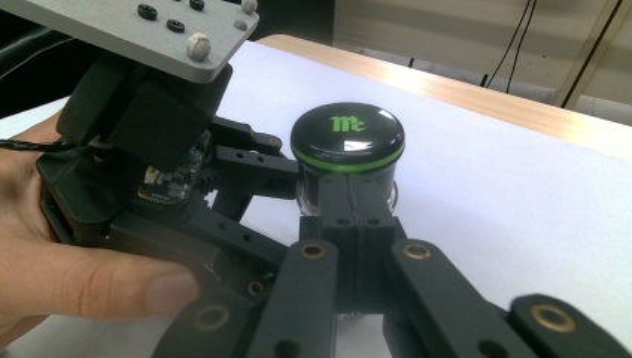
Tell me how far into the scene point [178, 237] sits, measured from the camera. 10.1 cm.
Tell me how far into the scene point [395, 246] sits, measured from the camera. 7.2 cm.
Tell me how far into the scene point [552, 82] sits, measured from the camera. 123.4 cm.
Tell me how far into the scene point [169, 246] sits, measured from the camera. 9.8 cm.
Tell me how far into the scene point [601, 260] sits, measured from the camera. 19.3 cm.
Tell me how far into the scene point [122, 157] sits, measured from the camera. 10.6 cm.
